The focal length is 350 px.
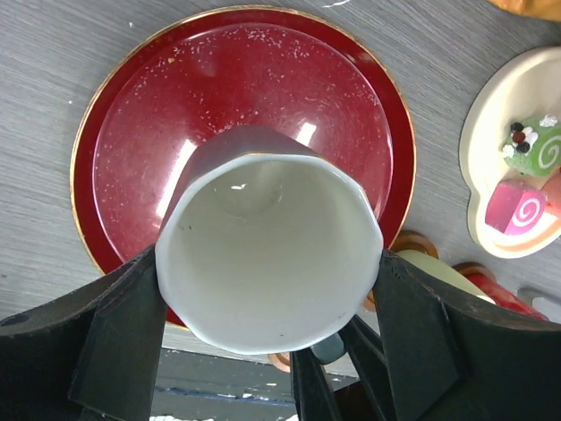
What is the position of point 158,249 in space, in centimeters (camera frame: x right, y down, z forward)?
(-3.9, 1.3, 11.3)

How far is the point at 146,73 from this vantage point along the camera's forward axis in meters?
0.264

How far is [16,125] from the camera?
0.259 meters

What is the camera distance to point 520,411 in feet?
0.205

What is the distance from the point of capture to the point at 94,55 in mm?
254

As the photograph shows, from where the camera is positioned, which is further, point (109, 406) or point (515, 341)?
point (109, 406)

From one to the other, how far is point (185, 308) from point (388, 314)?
0.073 m

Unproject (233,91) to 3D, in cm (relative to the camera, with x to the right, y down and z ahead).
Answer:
(-3.9, -9.6, 28.6)

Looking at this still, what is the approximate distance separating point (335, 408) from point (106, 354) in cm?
10.8

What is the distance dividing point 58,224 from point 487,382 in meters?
0.326

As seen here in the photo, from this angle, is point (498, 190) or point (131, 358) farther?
point (498, 190)

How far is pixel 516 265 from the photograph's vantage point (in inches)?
18.68

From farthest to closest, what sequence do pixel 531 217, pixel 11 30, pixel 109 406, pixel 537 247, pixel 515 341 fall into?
1. pixel 537 247
2. pixel 531 217
3. pixel 11 30
4. pixel 109 406
5. pixel 515 341

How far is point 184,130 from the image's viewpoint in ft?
0.946

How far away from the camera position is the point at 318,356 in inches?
6.46

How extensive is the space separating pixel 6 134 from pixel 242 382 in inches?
14.12

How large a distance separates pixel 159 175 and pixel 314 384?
0.213 meters

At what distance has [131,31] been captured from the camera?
254mm

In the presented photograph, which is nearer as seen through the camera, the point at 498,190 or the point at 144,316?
the point at 144,316

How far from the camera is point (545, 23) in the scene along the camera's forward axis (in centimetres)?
33.6

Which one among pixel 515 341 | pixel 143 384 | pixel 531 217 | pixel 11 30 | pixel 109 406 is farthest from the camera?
pixel 531 217

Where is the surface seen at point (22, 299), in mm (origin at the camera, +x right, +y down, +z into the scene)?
(-235, 81, 317)

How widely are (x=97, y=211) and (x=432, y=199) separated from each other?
0.338 m
